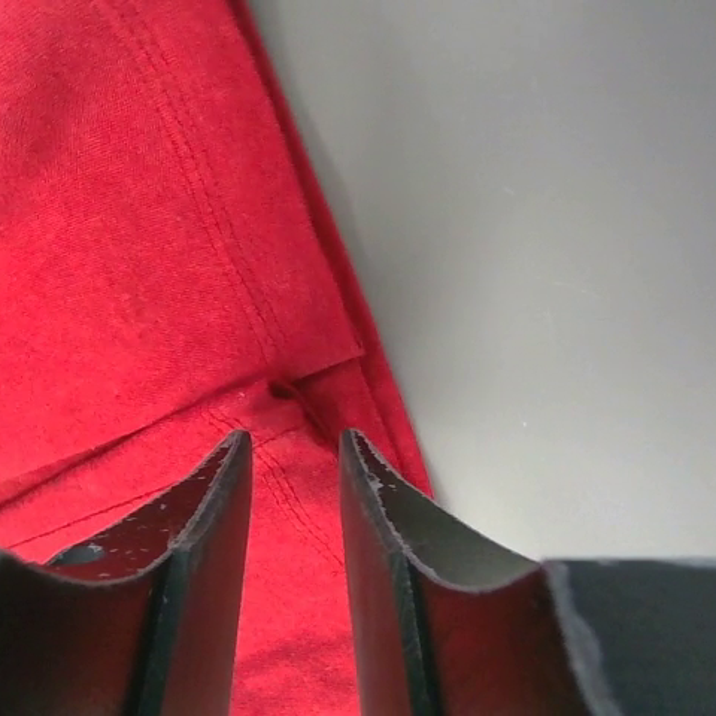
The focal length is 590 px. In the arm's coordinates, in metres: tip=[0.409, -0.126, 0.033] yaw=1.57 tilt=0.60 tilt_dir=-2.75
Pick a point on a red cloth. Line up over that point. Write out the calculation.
Red cloth: pixel (88, 254)
Going straight down, the gripper lands at: (304, 425)
Error right in the picture ≈ -0.059 m
Error up in the picture ≈ 0.044 m
Picture right, in the arm's axes = (cos(yaw), sin(yaw)) = (cos(1.57), sin(1.57)) = (0.001, 1.000)
Picture up, in the arm's axes = (-sin(yaw), cos(yaw)) = (-1.000, 0.001)
Move = error right * picture right + error up * picture up = -0.059 * (0.001, 1.000) + 0.044 * (-1.000, 0.001) = (-0.044, -0.059) m
Target = tip + move = (0.409, -0.126) + (-0.044, -0.059) = (0.365, -0.185) m
Distance to move = sqrt((-0.044)^2 + (-0.059)^2) = 0.074 m
Lined up already (within 0.02 m)? 0.074 >= 0.02, so no
